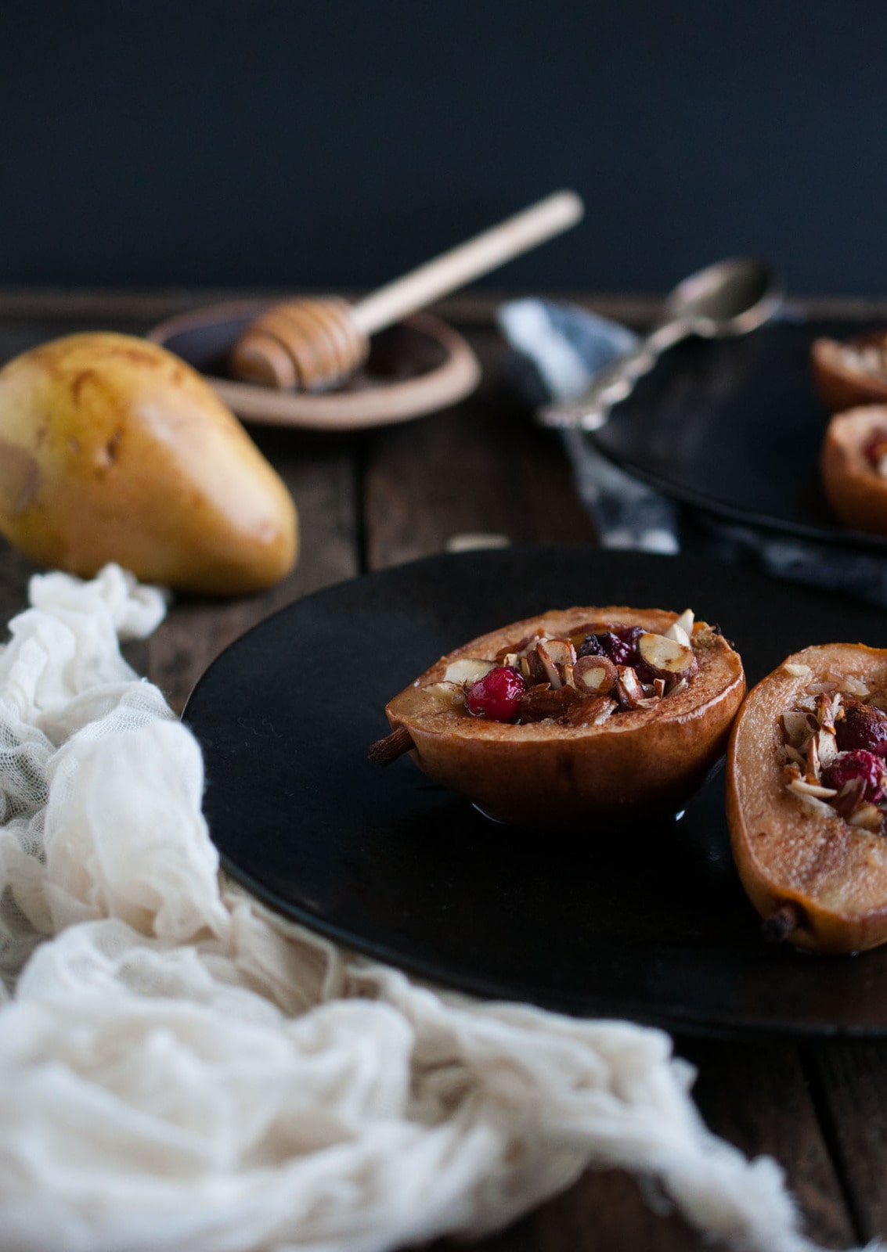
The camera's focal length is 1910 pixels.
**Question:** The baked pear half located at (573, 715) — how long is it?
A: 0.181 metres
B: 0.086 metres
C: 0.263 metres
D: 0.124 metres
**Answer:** B

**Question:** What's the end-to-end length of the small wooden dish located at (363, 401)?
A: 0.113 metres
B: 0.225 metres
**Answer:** A

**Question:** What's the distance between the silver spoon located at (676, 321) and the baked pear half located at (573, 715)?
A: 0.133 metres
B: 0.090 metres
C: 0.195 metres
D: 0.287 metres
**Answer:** D

